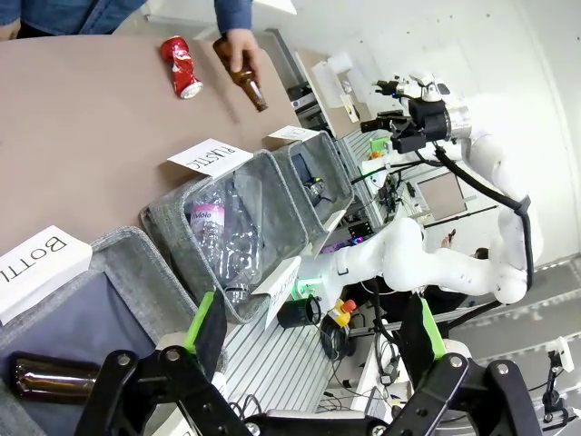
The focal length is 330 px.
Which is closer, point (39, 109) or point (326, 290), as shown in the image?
point (39, 109)

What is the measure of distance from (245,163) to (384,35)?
256.4cm

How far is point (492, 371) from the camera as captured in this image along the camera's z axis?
0.086 m

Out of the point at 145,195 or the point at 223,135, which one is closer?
the point at 145,195

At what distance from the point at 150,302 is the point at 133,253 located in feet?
0.240

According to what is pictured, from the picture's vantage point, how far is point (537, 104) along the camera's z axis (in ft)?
7.232

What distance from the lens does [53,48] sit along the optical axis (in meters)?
0.336

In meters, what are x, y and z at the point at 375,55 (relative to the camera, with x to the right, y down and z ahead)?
(0.695, -1.588, 2.569)

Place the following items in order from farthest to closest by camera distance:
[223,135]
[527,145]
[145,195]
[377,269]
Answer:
[527,145], [377,269], [223,135], [145,195]

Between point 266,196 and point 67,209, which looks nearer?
point 67,209

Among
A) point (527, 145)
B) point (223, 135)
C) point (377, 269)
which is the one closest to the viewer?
point (223, 135)

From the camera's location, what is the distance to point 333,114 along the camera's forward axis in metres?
1.713

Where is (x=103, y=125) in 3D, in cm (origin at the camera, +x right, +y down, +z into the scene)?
(-29.2, -16.4, 41.6)

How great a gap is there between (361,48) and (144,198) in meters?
2.769

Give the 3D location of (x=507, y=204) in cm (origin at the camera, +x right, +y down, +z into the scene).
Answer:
(39.4, -5.6, 52.8)

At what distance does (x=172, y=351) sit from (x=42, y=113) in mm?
434

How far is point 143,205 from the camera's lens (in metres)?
0.469

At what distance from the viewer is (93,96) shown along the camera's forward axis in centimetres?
40.0

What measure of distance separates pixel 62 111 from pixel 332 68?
179.7 centimetres

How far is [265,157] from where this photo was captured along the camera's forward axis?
0.634 meters

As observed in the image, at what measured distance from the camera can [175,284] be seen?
37.9 cm

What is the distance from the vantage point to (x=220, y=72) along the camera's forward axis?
0.692 m

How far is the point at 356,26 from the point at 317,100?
4.913ft
